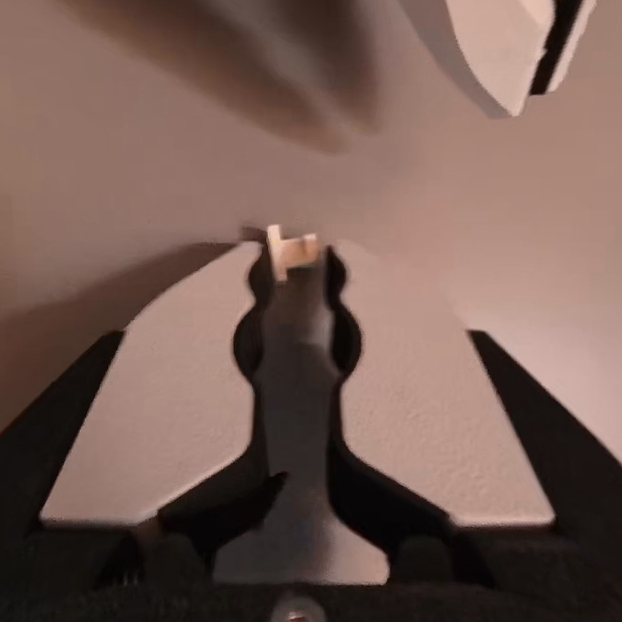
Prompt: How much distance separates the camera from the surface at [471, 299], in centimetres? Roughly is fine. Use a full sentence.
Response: From the lens, the surface at [471, 299] is about 16 centimetres away.

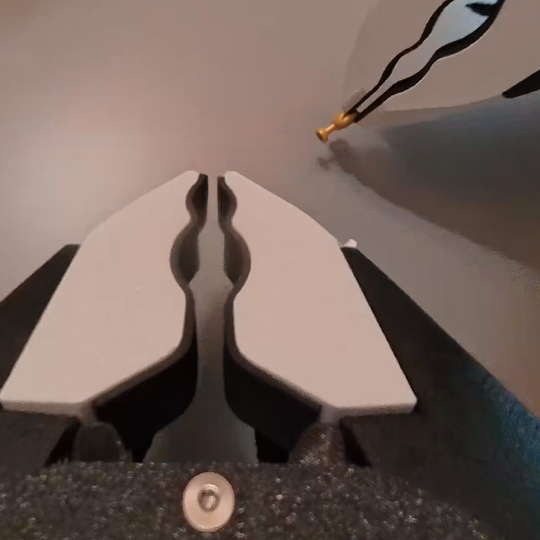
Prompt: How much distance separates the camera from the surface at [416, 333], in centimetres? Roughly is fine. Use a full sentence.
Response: From the lens, the surface at [416, 333] is about 8 centimetres away.

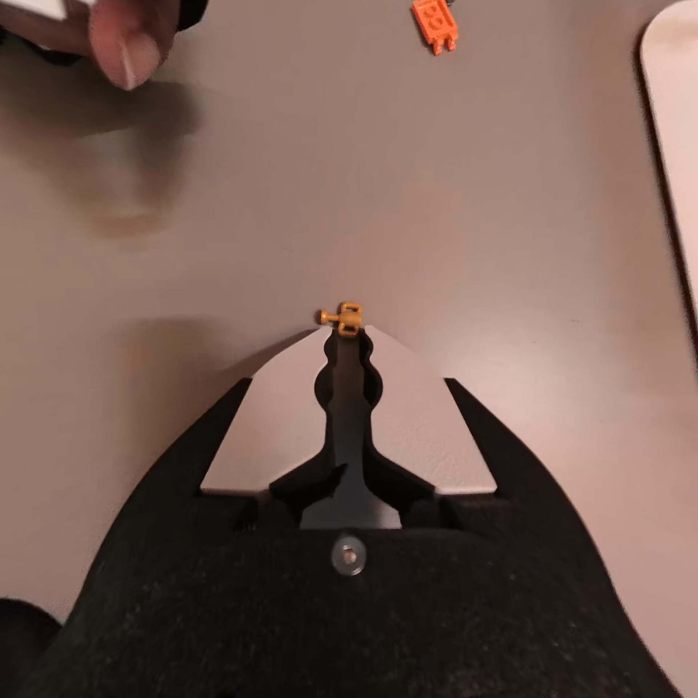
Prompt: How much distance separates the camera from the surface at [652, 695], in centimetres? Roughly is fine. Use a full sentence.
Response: From the lens, the surface at [652, 695] is about 4 centimetres away.

